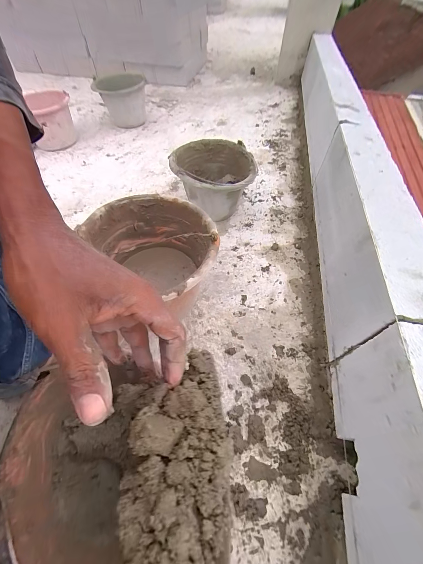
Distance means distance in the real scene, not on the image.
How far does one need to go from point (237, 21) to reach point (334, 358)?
258.0 cm

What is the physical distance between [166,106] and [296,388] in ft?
4.516

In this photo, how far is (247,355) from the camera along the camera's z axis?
20.56 inches

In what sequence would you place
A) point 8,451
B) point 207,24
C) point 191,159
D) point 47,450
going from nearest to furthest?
point 8,451 < point 47,450 < point 191,159 < point 207,24

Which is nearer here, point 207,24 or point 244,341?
point 244,341

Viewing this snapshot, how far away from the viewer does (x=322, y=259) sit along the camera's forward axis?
598 mm

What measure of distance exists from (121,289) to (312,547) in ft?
1.561

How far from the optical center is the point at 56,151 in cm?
93.1

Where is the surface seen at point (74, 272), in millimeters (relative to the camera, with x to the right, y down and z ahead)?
(-90, -6, 157)

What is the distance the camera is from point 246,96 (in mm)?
1357

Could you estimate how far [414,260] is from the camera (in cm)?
36.3

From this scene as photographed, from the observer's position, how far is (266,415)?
45.6cm

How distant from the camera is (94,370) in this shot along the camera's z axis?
0.156 meters

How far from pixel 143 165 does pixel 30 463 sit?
0.955 m

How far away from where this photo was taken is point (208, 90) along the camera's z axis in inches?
53.66

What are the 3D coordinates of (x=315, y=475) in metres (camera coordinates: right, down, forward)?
(0.176, 0.326, 0.404)

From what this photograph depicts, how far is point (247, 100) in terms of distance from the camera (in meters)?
1.331

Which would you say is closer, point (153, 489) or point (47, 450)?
point (153, 489)

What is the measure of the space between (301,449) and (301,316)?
0.268 meters

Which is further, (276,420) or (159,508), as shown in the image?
(276,420)

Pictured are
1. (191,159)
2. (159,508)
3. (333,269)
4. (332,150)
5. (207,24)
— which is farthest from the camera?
(207,24)

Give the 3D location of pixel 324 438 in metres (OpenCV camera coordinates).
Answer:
(0.200, 0.277, 0.423)

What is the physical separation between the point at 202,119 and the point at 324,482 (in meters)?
1.395
